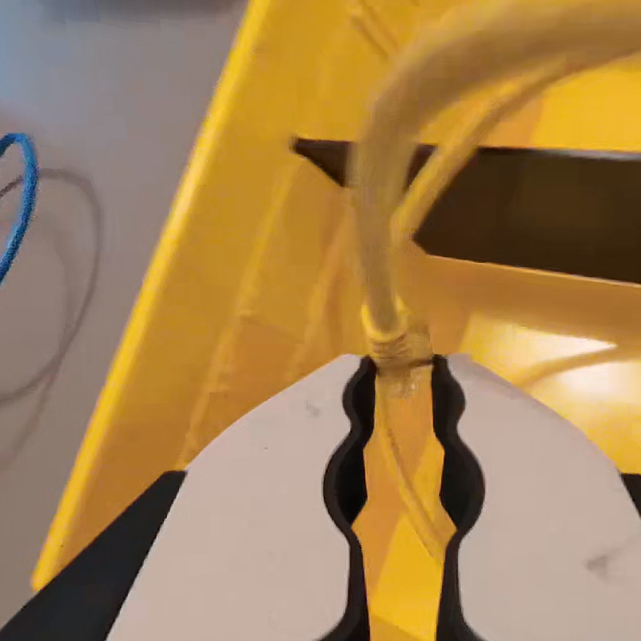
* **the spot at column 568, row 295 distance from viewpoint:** 0.206 m.
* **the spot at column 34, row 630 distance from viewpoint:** 0.073 m.
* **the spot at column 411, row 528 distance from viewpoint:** 0.215 m.
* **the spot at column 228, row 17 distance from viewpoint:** 0.386 m.
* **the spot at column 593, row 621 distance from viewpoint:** 0.065 m.
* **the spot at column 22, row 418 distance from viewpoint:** 0.385 m.
